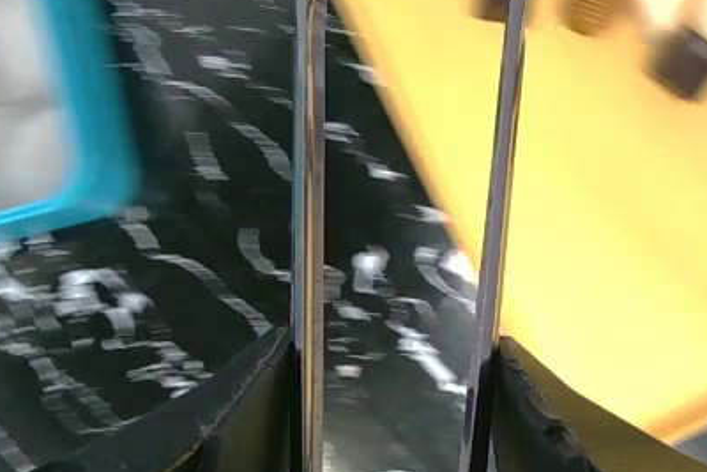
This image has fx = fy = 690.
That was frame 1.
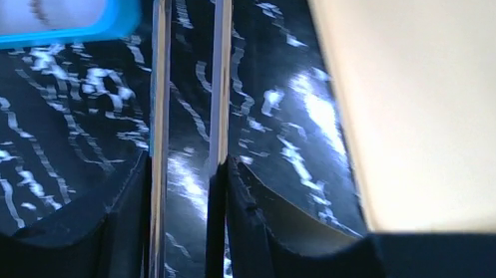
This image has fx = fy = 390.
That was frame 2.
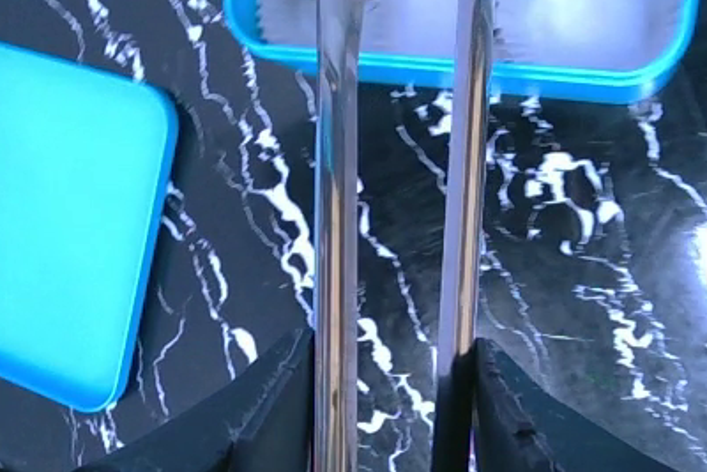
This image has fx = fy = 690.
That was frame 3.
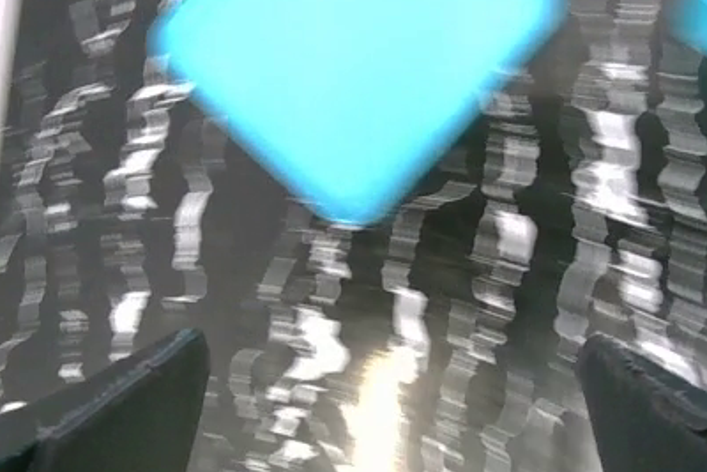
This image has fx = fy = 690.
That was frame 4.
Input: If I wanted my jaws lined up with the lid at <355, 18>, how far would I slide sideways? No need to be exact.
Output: I'd say 3 cm left.
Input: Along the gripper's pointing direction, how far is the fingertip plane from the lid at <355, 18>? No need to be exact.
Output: I'd say 30 cm.
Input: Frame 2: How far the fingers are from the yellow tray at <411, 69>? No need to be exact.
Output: Distance is 22 cm.
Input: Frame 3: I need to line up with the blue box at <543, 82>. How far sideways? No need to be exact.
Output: Probably 5 cm right.
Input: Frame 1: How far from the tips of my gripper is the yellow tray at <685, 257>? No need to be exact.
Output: It measures 24 cm.
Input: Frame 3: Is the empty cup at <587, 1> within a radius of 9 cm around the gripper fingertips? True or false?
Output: false
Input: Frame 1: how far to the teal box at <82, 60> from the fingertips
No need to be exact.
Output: Distance is 26 cm.
